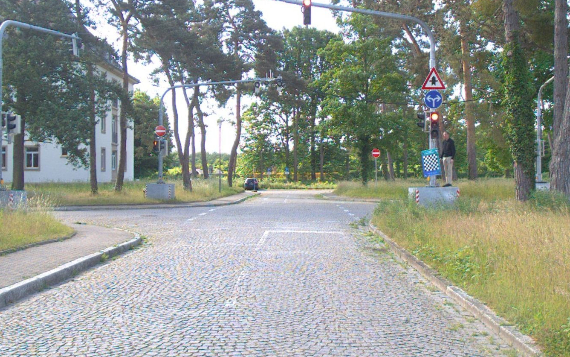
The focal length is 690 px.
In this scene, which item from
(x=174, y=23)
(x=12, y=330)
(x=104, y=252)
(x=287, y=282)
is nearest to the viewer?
(x=12, y=330)

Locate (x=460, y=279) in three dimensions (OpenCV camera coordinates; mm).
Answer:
(2602, 1422, 10155)

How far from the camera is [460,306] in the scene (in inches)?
345

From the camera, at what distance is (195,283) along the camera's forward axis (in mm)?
10091

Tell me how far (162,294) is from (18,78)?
29.0 m

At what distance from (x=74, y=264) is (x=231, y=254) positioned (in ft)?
10.2

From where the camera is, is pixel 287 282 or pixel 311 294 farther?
pixel 287 282

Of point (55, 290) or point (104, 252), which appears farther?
point (104, 252)

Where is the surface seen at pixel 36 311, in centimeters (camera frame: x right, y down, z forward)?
(-306, 155, 863)

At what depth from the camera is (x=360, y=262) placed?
1290 cm

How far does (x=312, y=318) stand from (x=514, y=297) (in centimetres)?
236

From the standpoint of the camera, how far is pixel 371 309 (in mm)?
8256

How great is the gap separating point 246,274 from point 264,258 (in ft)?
7.52

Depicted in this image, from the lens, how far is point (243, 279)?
1033cm

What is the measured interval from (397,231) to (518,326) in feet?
33.7

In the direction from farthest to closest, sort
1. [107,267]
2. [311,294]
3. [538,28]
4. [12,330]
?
1. [538,28]
2. [107,267]
3. [311,294]
4. [12,330]

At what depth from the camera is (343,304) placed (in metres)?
8.47

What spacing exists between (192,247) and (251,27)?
5037 cm

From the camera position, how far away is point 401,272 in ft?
39.2

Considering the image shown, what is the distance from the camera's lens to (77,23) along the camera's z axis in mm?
37111

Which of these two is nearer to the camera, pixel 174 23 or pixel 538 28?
pixel 538 28

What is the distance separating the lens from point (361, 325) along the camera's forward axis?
7402 mm

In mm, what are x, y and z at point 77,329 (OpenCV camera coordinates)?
(-2183, 1514, 7349)
